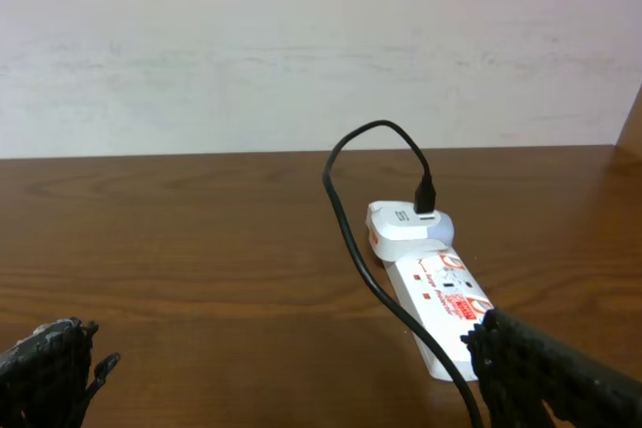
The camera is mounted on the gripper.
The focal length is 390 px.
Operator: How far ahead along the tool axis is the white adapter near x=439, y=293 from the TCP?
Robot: 177 mm
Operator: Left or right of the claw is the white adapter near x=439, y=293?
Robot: Right
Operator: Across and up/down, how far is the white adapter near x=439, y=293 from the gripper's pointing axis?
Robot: Right by 129 mm, down by 112 mm
